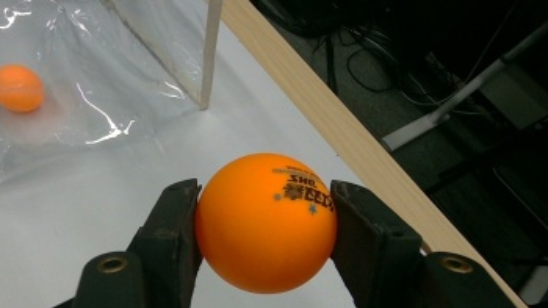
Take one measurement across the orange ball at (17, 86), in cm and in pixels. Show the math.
Physical span ≈ 3.8 cm
Edges: (17, 66), (17, 111)
Apparent span = 111 - 66 = 45 px
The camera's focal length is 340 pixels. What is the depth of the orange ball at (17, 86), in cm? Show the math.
Depth = focal length * physical span / apparent span = 340 * 3.8 / 45 = 28.7 cm
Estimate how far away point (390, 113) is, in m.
1.483
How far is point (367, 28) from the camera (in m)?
1.710
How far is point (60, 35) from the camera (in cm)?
36.0
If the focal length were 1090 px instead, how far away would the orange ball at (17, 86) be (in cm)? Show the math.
Depth = focal length * physical span / apparent span = 1090 * 3.8 / 45 = 92.0 cm
